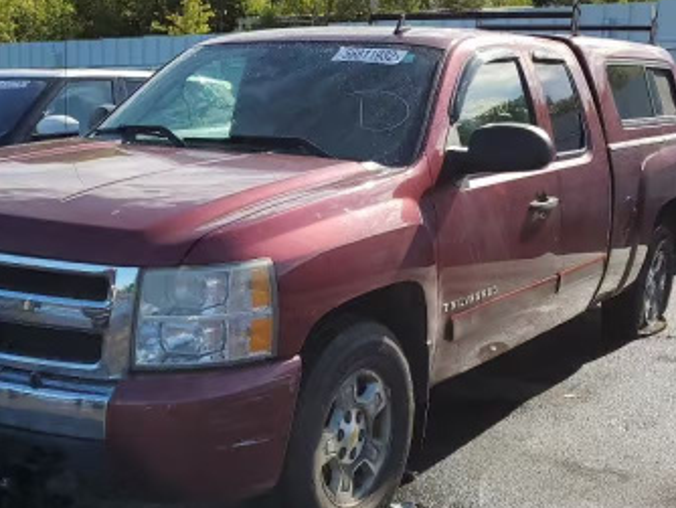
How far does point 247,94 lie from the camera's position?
4.74m

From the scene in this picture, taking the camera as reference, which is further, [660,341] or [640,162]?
[660,341]

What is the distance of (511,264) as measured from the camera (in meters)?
4.75

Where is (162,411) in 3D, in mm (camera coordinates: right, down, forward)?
(-525, 473, 3022)

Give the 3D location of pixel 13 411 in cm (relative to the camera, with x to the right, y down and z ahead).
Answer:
(-102, 49, 313)

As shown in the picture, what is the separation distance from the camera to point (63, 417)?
3046mm

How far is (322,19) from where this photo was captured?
12.9 m

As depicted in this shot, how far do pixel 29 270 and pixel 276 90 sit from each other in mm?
1822

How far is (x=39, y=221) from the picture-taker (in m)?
3.23

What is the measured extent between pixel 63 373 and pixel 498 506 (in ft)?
6.88

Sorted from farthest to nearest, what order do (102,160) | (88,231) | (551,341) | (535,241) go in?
(551,341)
(535,241)
(102,160)
(88,231)

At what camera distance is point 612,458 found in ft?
16.5

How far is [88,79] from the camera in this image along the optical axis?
8434 mm

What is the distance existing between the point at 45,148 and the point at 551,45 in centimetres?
279

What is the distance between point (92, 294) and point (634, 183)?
3.97 metres

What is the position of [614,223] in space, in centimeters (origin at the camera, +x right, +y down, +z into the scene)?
(156, -17, 593)

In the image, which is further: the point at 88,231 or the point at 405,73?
the point at 405,73

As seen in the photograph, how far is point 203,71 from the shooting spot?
5069 mm

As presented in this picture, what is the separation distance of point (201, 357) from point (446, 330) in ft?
4.76

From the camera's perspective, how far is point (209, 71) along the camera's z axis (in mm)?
5039

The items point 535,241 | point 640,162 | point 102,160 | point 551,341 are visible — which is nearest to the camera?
point 102,160

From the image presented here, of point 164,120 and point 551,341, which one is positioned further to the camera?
point 551,341

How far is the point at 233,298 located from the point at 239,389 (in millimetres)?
284
